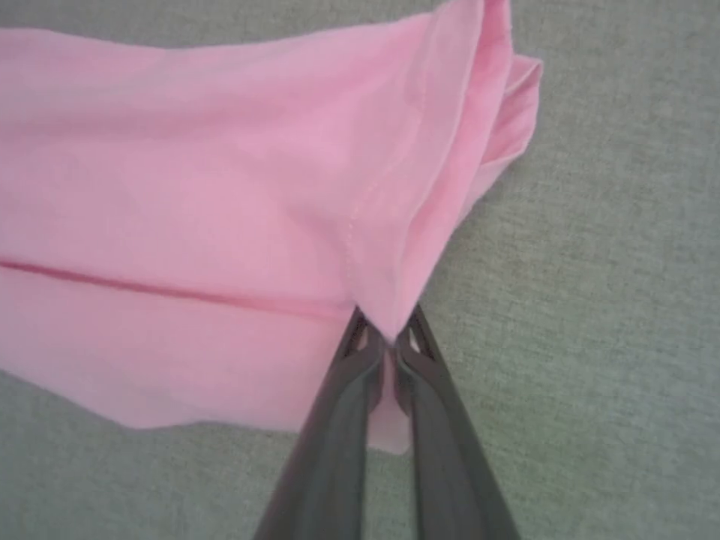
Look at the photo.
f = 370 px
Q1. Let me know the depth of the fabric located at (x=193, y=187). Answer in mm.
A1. Around 122 millimetres.

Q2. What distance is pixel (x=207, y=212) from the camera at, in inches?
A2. I'd estimate 4.8 inches.

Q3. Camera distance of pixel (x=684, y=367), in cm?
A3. The depth is 10.0 centimetres.

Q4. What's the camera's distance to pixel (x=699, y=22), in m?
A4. About 0.110 metres.

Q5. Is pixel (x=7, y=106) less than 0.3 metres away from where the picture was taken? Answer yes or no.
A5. yes

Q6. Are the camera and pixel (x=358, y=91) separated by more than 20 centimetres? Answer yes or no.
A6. no

